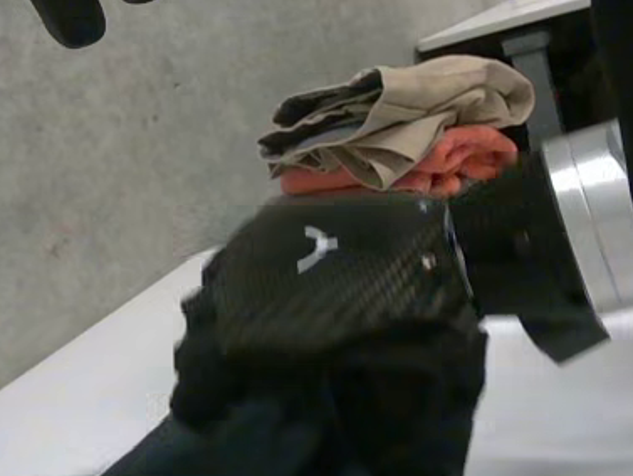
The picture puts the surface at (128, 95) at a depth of 913 mm.
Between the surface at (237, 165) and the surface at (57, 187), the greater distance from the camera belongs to the surface at (237, 165).
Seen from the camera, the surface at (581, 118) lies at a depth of 1848 mm.
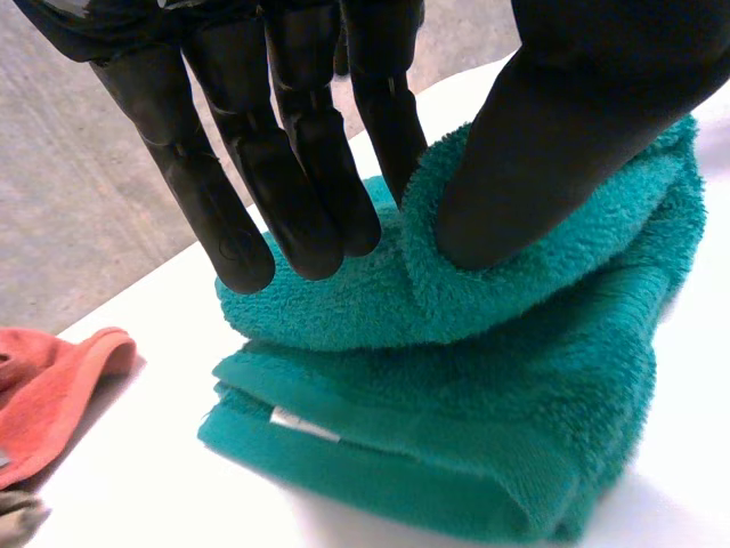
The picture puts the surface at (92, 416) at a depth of 310 mm.
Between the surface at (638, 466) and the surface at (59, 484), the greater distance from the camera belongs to the surface at (59, 484).
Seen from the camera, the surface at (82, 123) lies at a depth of 576 mm.
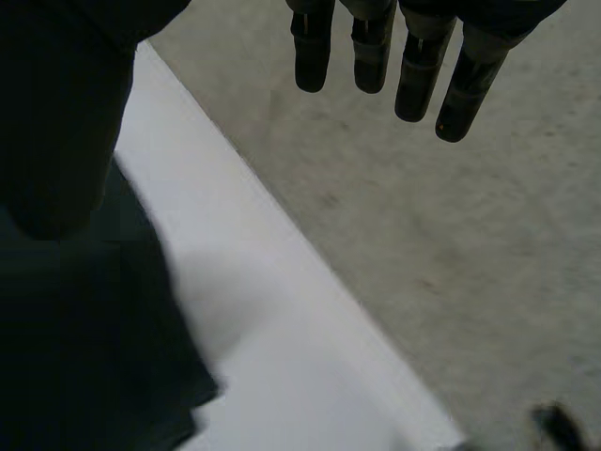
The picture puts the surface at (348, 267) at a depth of 616 mm.
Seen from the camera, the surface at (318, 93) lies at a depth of 596 mm.
